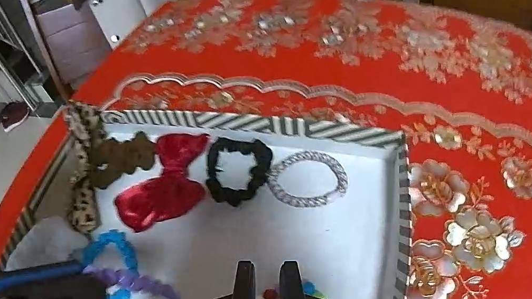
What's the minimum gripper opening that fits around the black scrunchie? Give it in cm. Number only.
5.3

